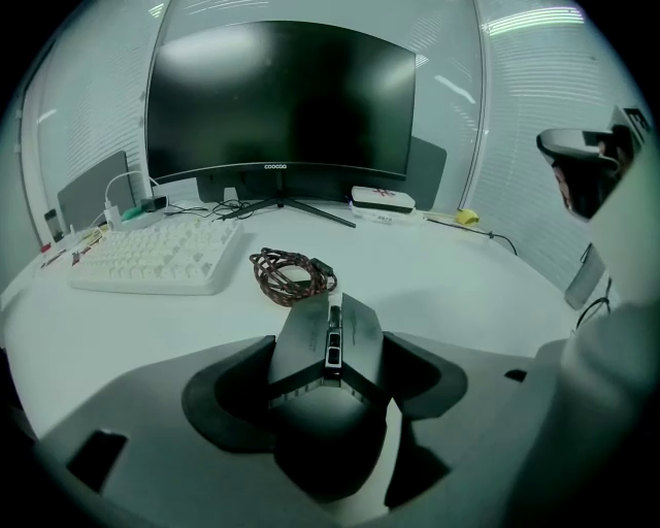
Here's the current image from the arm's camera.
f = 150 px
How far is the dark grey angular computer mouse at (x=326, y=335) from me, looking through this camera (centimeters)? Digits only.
10
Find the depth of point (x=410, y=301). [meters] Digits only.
0.16
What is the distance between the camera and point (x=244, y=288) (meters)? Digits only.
0.15
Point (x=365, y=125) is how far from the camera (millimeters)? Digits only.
264
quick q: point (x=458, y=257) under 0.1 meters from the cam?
No.
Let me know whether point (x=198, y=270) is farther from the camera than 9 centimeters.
Yes.
